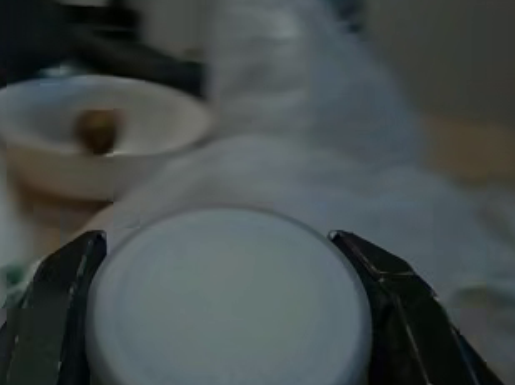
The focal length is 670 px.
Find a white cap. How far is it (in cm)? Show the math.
Location: (229, 335)
Edges: (89, 360), (369, 360)
Apparent span = 369 - 89 = 280 px
True span ~ 3.3 cm
Distance = focal length * true span / apparent span = 670 * 3.3 / 280 = 7.9 cm
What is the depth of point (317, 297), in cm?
8.5
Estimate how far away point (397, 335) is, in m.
0.08
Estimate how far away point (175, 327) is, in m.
0.08
